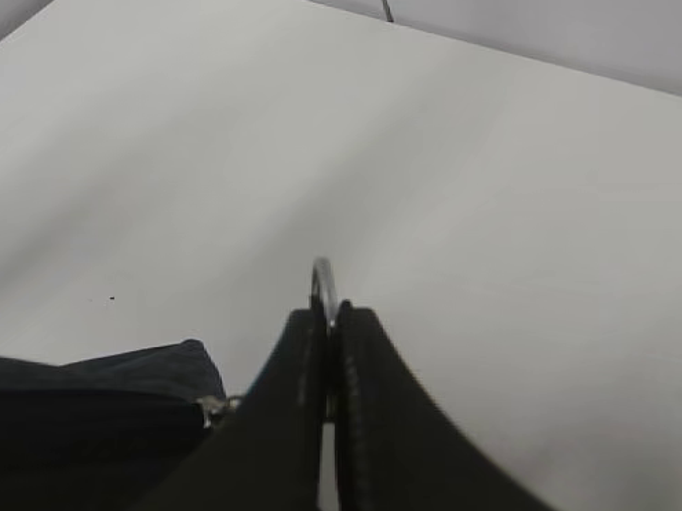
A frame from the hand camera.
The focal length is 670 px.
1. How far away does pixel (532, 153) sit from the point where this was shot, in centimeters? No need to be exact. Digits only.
34
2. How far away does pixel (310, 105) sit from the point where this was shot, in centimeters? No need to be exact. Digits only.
43
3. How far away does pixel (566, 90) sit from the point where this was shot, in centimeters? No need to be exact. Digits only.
36
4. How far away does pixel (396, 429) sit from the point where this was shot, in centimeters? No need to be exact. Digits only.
8
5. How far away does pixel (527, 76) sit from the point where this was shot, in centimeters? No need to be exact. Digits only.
38
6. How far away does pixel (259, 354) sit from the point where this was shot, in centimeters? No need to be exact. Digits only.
33
